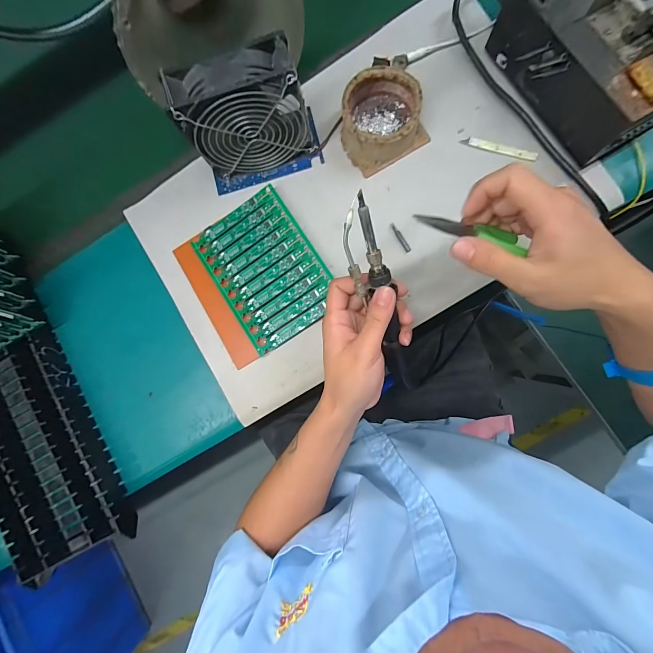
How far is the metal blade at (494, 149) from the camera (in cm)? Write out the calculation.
Edges: (461, 140), (537, 159)
True size ≈ 8.9 cm
Apparent size = sqrt((537 - 461)^2 + (159 - 140)^2) = 78 px
Focal length ≈ 320 px
Depth = focal length * true size / apparent size = 320 * 8.9 / 78 = 36.5 cm
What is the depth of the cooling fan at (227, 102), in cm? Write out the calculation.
Edges: (167, 113), (295, 68)
True size ≈ 14.2 cm
Apparent size = sqrt((295 - 167)^2 + (113 - 68)^2) = 136 px
Depth = focal length * true size / apparent size = 320 * 14.2 / 136 = 33.4 cm
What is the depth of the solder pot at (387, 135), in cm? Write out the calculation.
Edges: (371, 66), (370, 176)
True size ≈ 12.2 cm
Apparent size = sqrt((371 - 370)^2 + (176 - 66)^2) = 110 px
Depth = focal length * true size / apparent size = 320 * 12.2 / 110 = 35.5 cm
